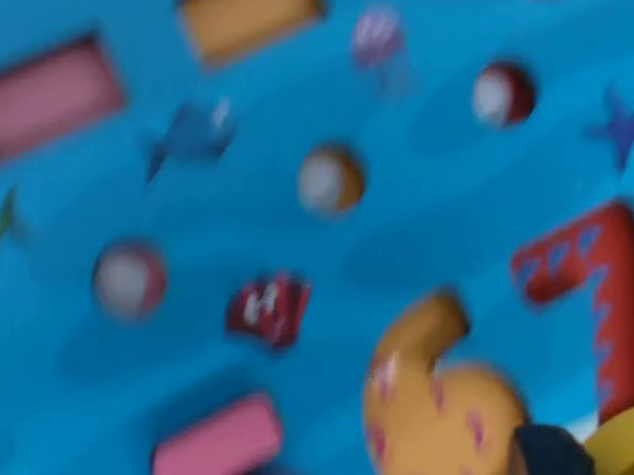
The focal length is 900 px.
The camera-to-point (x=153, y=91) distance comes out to 0.186 meters.
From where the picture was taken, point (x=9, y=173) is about 0.180 meters away.
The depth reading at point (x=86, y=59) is 0.185 meters.
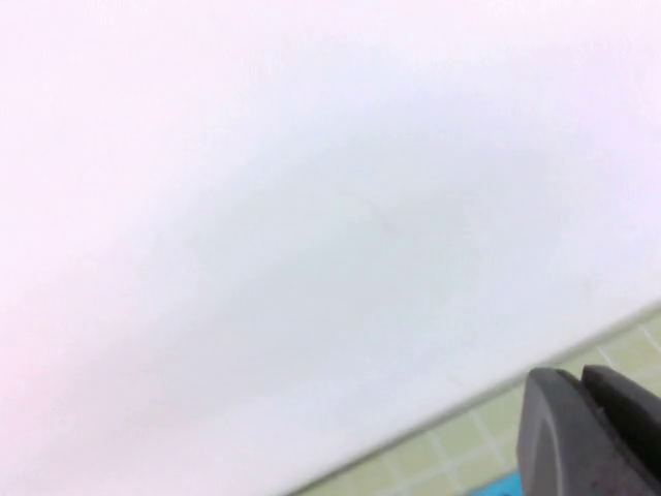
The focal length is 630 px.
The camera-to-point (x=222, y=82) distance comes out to 0.318 meters.
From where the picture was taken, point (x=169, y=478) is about 0.580 meters away.
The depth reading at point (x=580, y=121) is 0.424 meters.
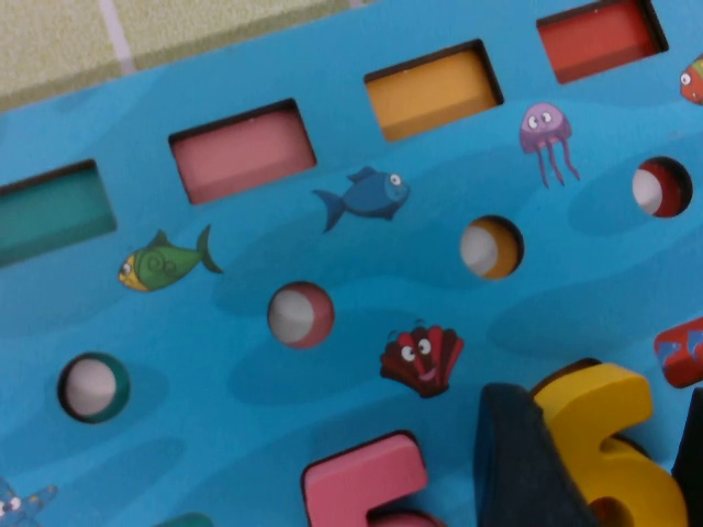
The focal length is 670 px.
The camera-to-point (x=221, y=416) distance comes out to 0.132 meters.
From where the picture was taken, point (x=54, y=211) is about 0.142 meters away.
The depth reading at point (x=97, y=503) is 0.128 meters.
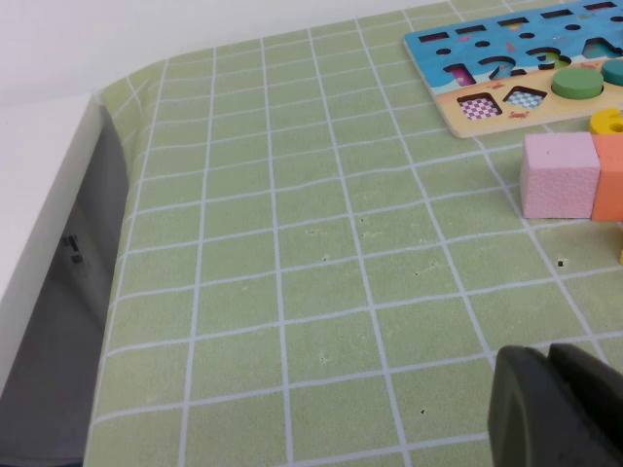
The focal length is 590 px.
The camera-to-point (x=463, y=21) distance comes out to 0.575 meters.
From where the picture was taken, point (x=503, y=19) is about 0.561 meters away.
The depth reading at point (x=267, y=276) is 0.341 meters.
